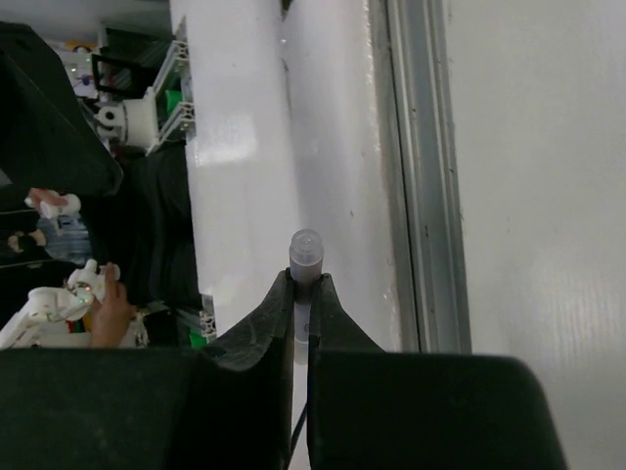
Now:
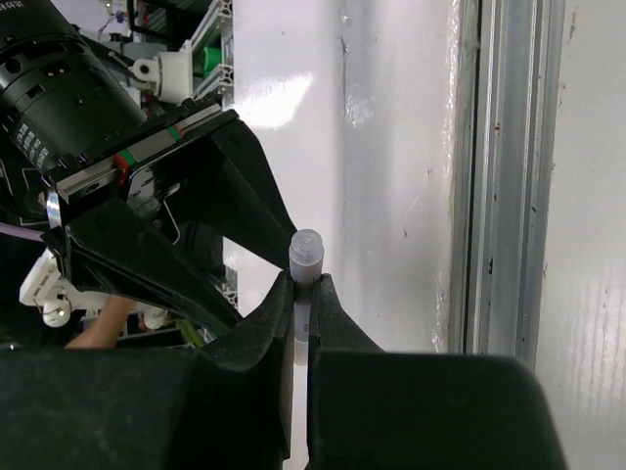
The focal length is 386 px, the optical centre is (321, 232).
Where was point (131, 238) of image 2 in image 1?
moved
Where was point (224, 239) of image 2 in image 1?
[199, 268]
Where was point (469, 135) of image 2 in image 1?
[392, 119]
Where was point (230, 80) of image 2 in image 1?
[191, 116]
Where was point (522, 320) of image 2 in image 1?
[456, 269]
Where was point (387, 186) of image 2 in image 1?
[334, 179]
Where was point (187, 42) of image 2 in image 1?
[149, 89]
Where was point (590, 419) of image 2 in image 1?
[519, 340]
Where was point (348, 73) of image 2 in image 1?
[291, 88]
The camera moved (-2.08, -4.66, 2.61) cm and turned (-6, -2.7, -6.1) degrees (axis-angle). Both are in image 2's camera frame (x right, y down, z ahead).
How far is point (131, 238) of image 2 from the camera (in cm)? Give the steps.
In image 1: it moved, so can't triangulate
Depth ≈ 14.1 cm
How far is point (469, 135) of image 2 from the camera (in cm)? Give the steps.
In image 1: (392, 119)
Lens distortion: small
Corrected for the turn = (392, 119) rotated by (6, 2.7, 6.1) degrees = (428, 82)
Parallax in y = 82 - 135 = -53 px
Pixels from centre = 82 - 232 = -150 px
Depth = (focal length * move down - pixels from centre * move ahead) / parallax = (386 * (-4.66) - (-150) * 2.61) / (-53) = (-1798.76 - (-391.5)) / (-53) = -1407.26 / (-53) = 26.6 cm
